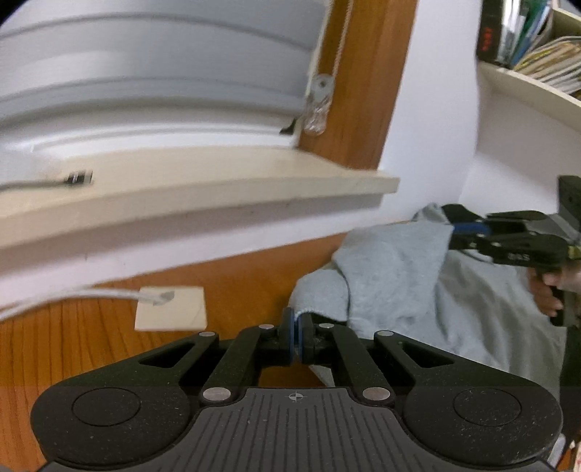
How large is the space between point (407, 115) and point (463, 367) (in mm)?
461

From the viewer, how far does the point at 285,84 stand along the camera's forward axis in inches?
12.62

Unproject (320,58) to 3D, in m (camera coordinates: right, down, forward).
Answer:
(0.039, -0.265, 0.315)

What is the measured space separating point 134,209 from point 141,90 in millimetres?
144

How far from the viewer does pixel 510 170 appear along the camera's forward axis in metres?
0.600

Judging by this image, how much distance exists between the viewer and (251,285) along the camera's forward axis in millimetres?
286

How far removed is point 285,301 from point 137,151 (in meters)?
0.232

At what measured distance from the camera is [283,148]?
0.389m

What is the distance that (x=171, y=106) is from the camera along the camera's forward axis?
26.0 cm

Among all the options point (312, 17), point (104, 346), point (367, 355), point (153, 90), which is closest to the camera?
point (367, 355)

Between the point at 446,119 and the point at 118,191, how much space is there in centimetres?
61.9

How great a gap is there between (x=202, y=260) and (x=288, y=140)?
22.3 cm

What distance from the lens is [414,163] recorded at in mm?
494

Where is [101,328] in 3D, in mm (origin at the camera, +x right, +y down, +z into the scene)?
(-166, 71, 186)

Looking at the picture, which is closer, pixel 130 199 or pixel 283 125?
pixel 130 199

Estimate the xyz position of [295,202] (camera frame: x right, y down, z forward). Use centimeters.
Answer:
(0.3, -5.6, 34.5)

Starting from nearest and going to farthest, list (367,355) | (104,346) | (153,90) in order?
(367,355), (104,346), (153,90)

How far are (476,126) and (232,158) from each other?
722 millimetres

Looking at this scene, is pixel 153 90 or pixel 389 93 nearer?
pixel 153 90

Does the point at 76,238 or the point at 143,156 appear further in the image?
the point at 143,156

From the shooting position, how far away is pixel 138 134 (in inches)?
10.01

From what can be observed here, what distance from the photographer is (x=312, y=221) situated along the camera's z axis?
0.381m

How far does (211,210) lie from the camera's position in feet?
0.902
